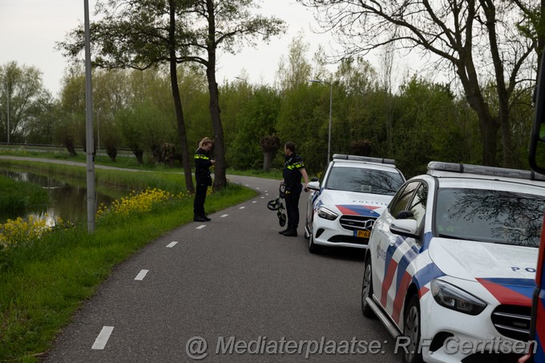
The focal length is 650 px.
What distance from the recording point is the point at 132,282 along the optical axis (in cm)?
821

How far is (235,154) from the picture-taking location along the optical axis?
2800 inches

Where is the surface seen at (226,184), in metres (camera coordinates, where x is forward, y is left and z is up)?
(29.84, 2.12, -0.15)

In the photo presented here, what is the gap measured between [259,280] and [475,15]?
593 inches

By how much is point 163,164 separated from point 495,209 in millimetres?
68241

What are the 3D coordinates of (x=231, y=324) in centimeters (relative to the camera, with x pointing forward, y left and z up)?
(632, 40, -139)

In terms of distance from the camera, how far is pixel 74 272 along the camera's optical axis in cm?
838

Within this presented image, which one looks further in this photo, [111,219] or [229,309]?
[111,219]

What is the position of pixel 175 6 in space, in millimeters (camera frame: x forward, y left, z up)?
(24172, 3600, 6544)

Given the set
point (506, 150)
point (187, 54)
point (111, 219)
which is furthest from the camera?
point (187, 54)

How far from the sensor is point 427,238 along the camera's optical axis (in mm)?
5305

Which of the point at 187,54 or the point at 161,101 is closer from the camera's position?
the point at 187,54

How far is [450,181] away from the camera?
240 inches

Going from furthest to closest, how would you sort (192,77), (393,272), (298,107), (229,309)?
(192,77), (298,107), (229,309), (393,272)

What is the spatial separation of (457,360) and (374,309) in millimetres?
2041

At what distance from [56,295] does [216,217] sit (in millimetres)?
10480

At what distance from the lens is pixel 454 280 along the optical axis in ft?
14.8

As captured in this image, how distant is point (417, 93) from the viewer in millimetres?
52562

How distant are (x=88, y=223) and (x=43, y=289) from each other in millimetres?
5518

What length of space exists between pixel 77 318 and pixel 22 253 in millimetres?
4783

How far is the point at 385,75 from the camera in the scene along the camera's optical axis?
164 feet

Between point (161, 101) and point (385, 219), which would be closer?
point (385, 219)

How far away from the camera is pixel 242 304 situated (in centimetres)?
715
